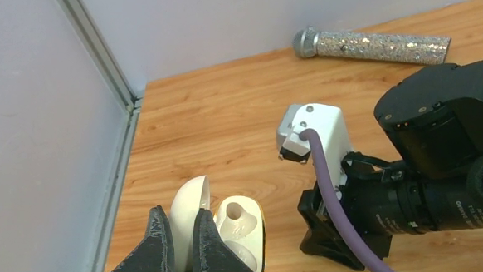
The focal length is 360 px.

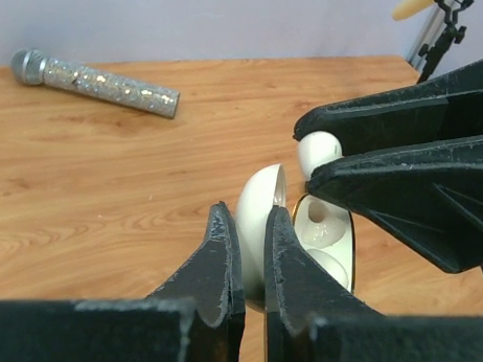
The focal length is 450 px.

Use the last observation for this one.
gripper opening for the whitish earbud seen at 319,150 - 1.4 centimetres
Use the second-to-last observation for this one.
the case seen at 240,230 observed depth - 15.9 centimetres
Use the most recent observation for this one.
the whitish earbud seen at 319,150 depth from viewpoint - 14.1 centimetres
